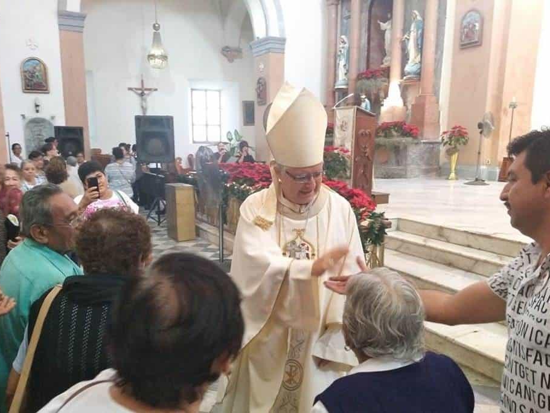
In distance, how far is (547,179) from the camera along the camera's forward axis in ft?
3.60

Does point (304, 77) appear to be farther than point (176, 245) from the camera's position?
Yes

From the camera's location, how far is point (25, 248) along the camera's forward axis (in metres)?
1.52

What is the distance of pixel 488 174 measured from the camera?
9181 millimetres

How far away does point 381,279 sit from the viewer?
1087 millimetres

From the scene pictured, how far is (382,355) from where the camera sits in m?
1.04

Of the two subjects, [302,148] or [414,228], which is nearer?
[302,148]

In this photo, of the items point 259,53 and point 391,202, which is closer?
point 391,202

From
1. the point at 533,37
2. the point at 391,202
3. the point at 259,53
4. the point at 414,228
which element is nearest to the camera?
the point at 414,228

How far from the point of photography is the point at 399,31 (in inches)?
418

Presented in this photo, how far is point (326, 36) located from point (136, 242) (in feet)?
43.1

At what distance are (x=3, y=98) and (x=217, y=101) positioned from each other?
26.2 feet

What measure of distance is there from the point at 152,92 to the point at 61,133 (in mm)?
6433

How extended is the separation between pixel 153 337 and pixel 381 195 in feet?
18.4

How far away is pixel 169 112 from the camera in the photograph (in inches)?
599

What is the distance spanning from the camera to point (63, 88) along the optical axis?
974 cm

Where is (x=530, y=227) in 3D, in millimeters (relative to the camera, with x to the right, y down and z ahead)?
(706, 58, 1173)

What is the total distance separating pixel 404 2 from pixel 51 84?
8.59m

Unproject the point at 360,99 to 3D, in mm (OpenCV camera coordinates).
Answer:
(2125, -2649, 10605)

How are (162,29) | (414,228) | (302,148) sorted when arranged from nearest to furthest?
1. (302,148)
2. (414,228)
3. (162,29)

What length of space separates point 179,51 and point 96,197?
13.4 metres

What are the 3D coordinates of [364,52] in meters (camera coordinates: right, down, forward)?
(2.51, -4.32, 12.00)

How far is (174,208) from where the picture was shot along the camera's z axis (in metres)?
6.66
